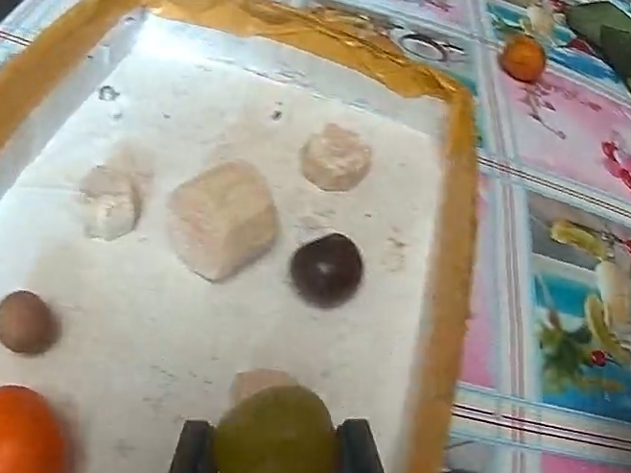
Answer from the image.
- In pixel coordinates where y counts downward from the top row, which of the green round fruit at column 276, row 441 or the brown fruit at column 24, row 322 has the larger y value?
Options: the green round fruit | the brown fruit
- the green round fruit
- Trading the positions of the brown fruit at column 24, row 322 and the dark purple fruit at column 324, row 270, which of them, the dark purple fruit at column 324, row 270 or the brown fruit at column 24, row 322, moves to the right?
Options: the brown fruit | the dark purple fruit
- the brown fruit
- Which side of the brown fruit at column 24, row 322 would you tap to send it toward the middle of the picture, left or right?
Options: left | right
- left
- With +z pointing forward from the camera, does the green round fruit at column 276, row 441 have the greater z coordinate compared with the dark purple fruit at column 324, row 270?
Options: no | yes
- no
- Suppose the gripper picks items starting from the bottom of the frame and working up. Which of the brown fruit at column 24, row 322 or the green round fruit at column 276, row 441 does it pick second?
Options: the brown fruit | the green round fruit
- the brown fruit
